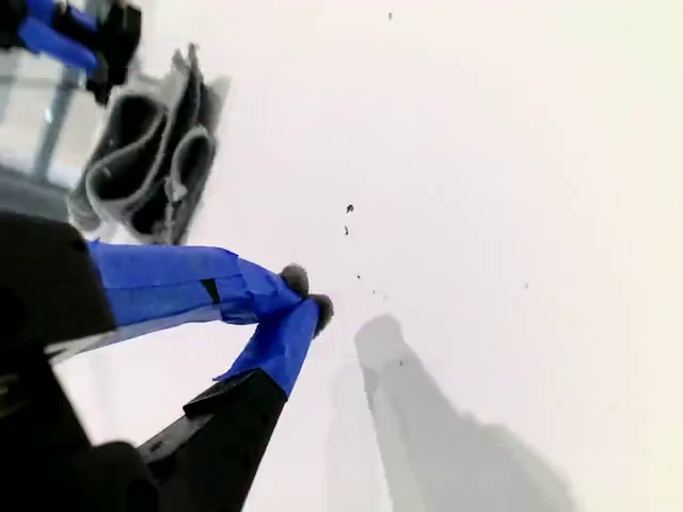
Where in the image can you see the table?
[512, 160]

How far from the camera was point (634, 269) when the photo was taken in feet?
0.35
